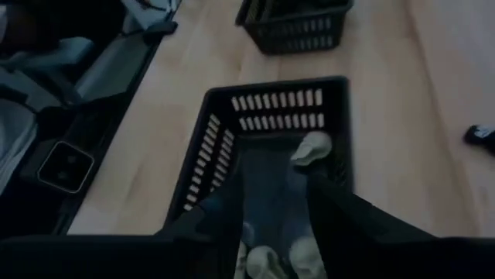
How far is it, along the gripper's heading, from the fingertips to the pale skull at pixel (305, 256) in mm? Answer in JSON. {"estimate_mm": 19}
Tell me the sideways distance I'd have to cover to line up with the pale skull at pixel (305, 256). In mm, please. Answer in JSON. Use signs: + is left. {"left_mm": -22}
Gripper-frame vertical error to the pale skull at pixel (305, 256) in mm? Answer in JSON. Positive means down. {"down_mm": 60}
